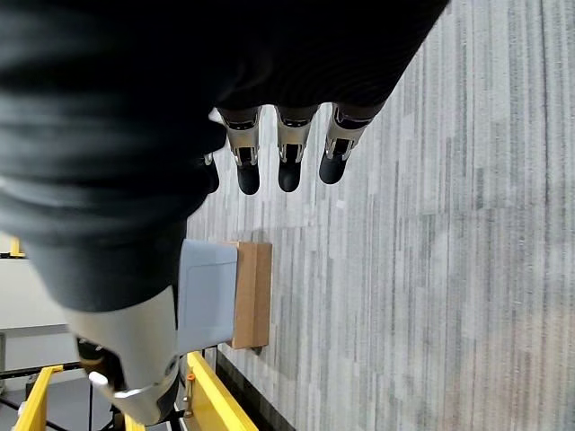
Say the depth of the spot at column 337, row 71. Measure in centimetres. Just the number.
7.3
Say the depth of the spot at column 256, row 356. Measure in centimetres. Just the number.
112.7
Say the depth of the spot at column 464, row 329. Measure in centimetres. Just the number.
52.4
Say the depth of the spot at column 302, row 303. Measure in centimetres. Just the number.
89.9
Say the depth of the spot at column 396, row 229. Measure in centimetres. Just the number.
63.6
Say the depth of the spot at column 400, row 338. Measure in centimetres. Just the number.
62.9
